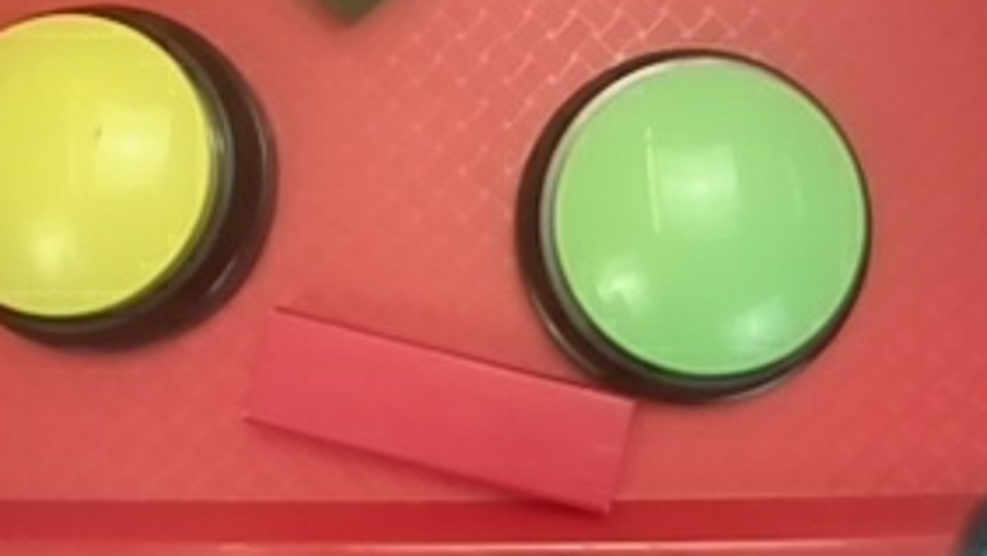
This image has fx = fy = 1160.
What width must the gripper clear to close on the green button?
(A) 3.7 centimetres
(B) 7.5 centimetres
(C) 1.8 centimetres
Answer: B
What depth does the camera see the green button at?
(A) 39.6 centimetres
(B) 26.3 centimetres
Answer: B
